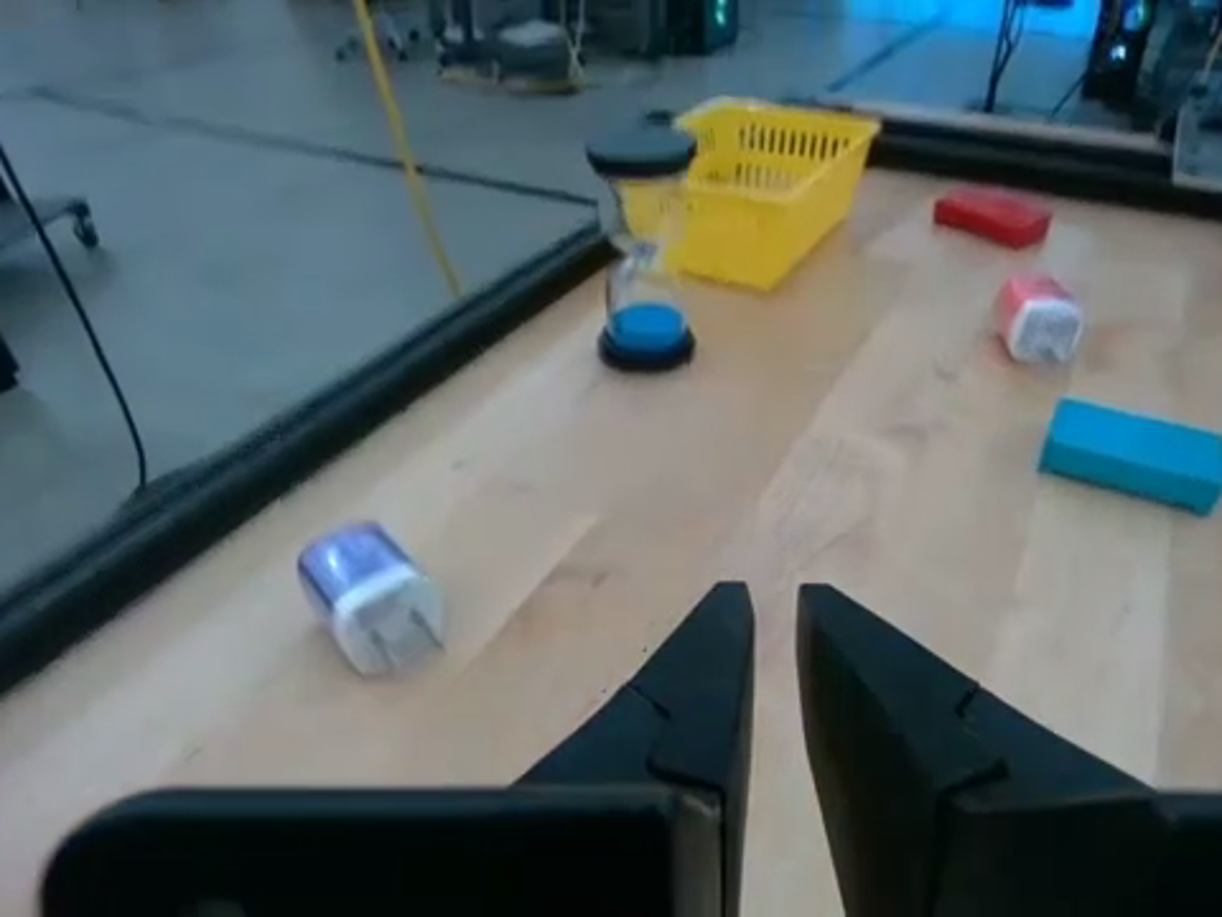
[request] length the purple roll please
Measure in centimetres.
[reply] 4.7 centimetres.
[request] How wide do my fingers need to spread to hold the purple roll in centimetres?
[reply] 2.9 centimetres.
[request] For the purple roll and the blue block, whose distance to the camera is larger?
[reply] The blue block.
